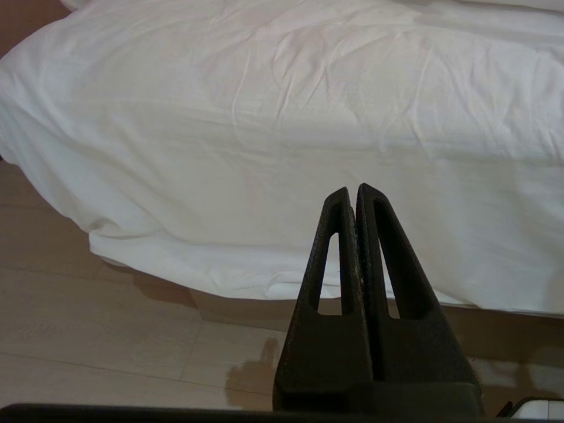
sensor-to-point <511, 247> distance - 15.9 inches
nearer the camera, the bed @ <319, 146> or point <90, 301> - the bed @ <319, 146>
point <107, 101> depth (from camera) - 17.7 inches
